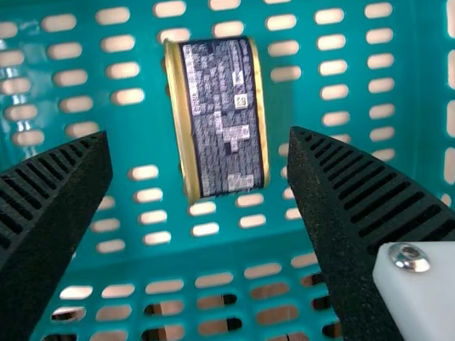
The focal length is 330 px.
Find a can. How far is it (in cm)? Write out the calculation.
Location: (213, 73)
Edge pixels: (209, 39), (229, 192)
Size in the image = √((229 - 209)² + (192 - 39)²) = 154 px
True size ≈ 8.9 cm
Depth = focal length · true size / size in the image = 330 · 8.9 / 154 = 19.1 cm
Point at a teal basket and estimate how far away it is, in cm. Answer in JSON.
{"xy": [366, 24], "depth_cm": 23.7}
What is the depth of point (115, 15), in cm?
21.7
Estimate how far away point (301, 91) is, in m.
0.24
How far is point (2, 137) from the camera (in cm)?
22.7
